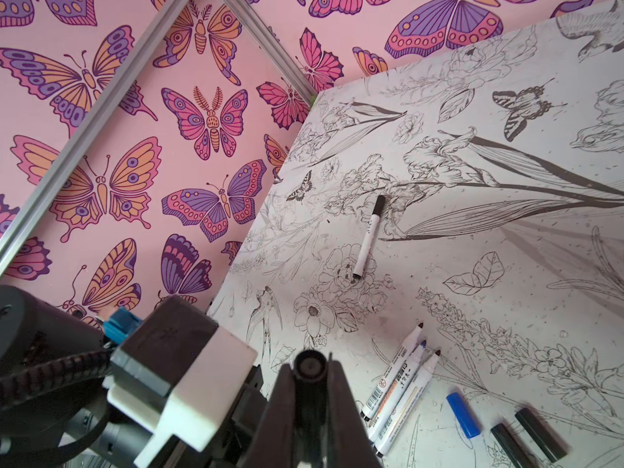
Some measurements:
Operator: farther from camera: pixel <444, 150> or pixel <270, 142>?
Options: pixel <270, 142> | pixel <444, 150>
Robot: pixel <270, 142>
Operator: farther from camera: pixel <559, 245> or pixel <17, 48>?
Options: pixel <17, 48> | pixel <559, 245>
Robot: pixel <17, 48>
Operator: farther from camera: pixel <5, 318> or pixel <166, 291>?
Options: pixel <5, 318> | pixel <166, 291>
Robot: pixel <166, 291>
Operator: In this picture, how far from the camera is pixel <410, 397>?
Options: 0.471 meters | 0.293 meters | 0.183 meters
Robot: 0.293 meters
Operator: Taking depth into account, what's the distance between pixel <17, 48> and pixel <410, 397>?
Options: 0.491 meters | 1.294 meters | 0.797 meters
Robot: 0.797 meters
